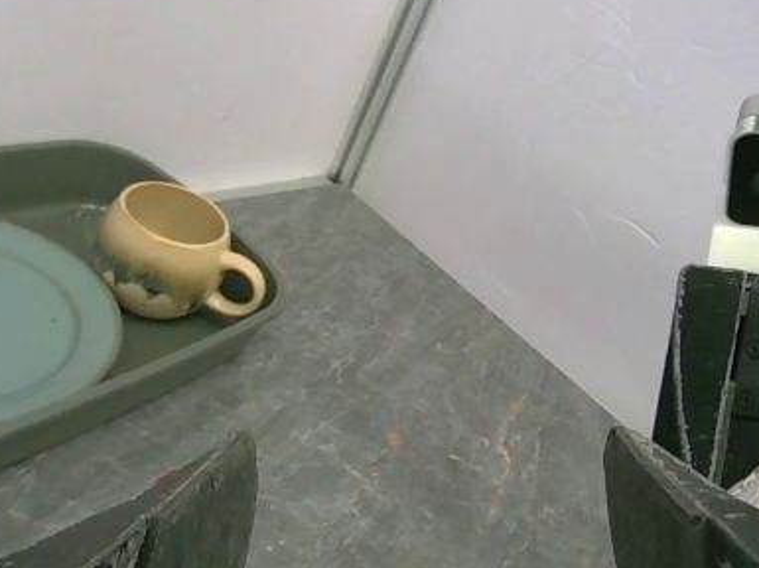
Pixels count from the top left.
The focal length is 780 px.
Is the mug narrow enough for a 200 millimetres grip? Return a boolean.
true
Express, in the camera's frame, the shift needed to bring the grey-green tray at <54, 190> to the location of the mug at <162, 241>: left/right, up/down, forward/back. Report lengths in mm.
right by 131 millimetres, down by 59 millimetres and back by 98 millimetres
